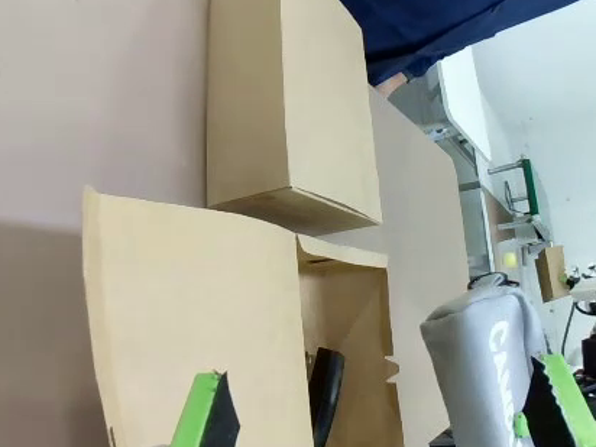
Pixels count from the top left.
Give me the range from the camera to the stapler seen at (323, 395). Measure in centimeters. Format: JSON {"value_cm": 48.1}
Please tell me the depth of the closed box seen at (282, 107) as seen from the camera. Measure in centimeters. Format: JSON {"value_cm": 41.2}
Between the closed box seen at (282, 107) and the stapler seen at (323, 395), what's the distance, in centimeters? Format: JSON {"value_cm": 26.7}
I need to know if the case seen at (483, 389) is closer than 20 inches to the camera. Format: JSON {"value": true}
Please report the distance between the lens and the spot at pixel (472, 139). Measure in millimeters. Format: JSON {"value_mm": 1585}
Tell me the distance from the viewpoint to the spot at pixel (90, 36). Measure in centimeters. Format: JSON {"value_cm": 34.9}
